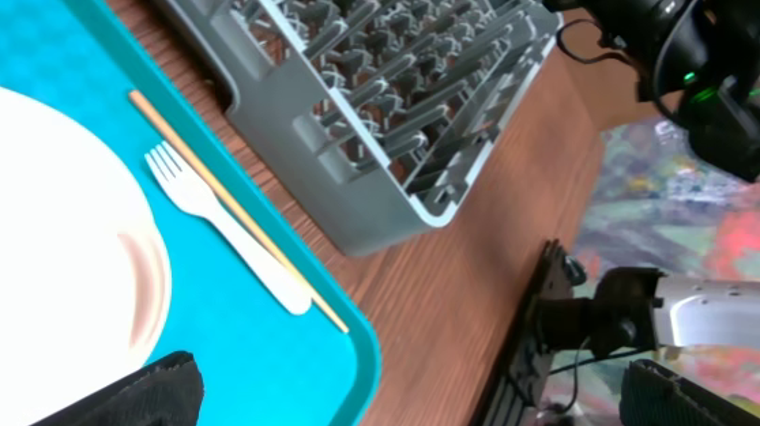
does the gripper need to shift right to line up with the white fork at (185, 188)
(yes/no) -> No
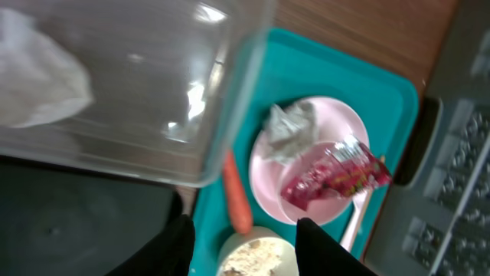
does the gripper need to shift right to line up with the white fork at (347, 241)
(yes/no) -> Yes
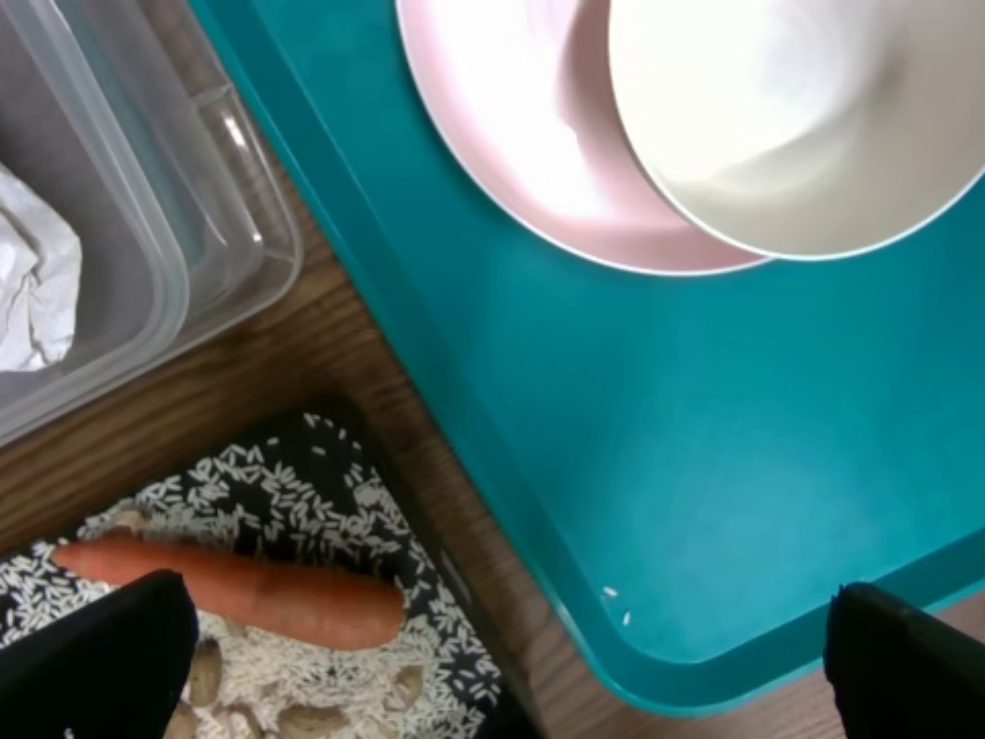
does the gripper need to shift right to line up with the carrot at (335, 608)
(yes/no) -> No
